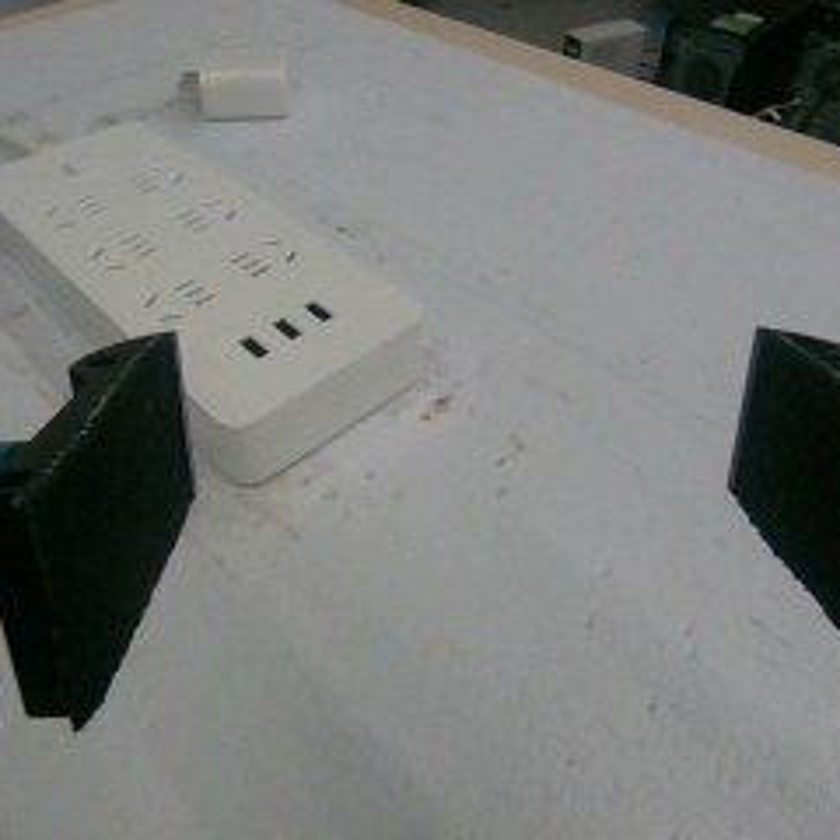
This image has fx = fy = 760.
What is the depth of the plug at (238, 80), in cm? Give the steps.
Real span ≈ 3.9 cm
Opposite edges: (238, 50), (238, 117)
Span in the image = 117 - 50 = 67 px
Distance = focal length * real span / span in the image = 760 * 3.9 / 67 = 44.2 cm
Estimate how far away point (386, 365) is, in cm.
26.9
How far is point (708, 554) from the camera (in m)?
0.236
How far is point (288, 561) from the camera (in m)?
0.236
